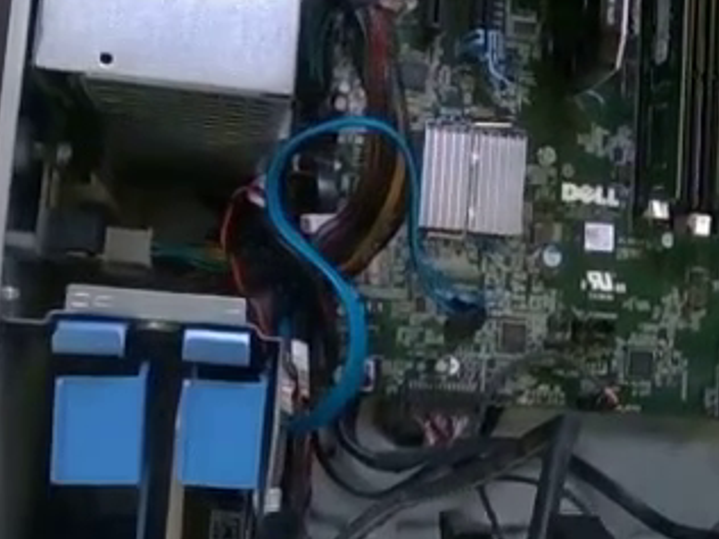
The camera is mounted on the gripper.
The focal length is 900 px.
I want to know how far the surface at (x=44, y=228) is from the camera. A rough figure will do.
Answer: 9 inches
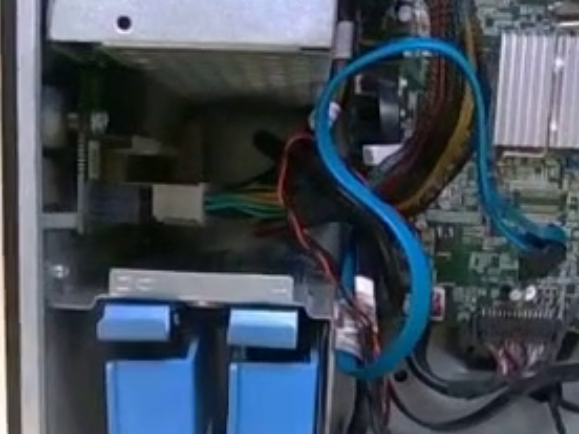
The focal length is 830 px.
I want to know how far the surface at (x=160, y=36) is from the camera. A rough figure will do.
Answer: 7 inches
